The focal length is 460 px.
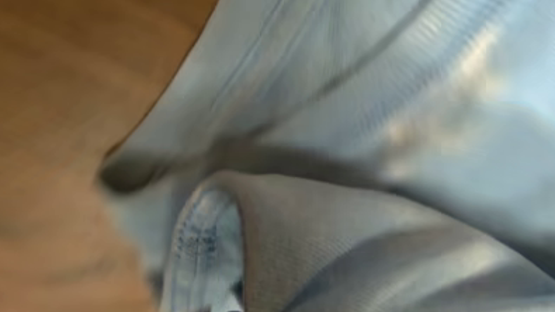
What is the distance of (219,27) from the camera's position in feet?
0.376

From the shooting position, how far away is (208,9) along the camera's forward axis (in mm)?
114

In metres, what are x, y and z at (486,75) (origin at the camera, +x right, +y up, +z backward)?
(0.054, 0.021, -0.119)

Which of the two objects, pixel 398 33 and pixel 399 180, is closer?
pixel 398 33

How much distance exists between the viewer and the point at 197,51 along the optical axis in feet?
0.387

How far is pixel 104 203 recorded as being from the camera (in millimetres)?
138

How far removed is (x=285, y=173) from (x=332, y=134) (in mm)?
18

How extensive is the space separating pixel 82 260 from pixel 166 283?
0.029m

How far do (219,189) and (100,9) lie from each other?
5.7 centimetres

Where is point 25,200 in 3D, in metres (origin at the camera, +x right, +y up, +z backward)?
(-0.077, -0.014, -0.136)

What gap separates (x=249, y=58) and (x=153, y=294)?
0.293 feet

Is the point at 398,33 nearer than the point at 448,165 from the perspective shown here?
Yes

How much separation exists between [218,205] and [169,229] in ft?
0.066

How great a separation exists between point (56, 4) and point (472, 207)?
0.431 ft

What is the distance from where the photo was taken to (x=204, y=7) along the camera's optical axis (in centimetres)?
11.4

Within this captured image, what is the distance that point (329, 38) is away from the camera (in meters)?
0.113

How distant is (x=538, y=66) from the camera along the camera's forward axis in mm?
119

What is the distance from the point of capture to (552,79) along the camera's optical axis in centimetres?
12.1

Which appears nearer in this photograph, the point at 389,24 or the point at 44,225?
the point at 389,24

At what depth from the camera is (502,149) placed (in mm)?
132

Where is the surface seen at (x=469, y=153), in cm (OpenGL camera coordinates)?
(5.5, 0.1, -13.2)
